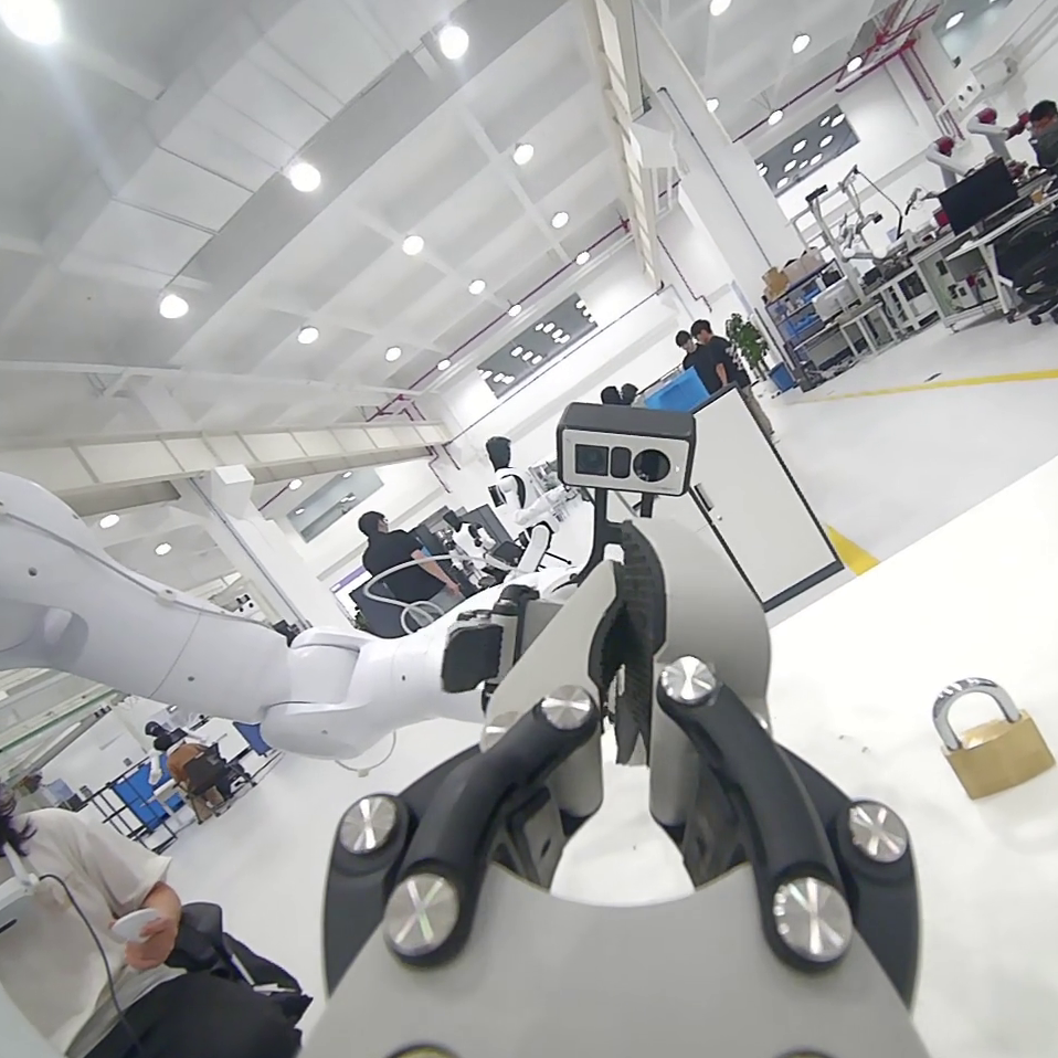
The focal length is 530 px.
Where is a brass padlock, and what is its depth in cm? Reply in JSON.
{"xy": [995, 754], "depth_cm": 25.6}
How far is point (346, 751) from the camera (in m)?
0.461
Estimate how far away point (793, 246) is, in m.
5.568
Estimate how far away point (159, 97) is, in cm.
265.1
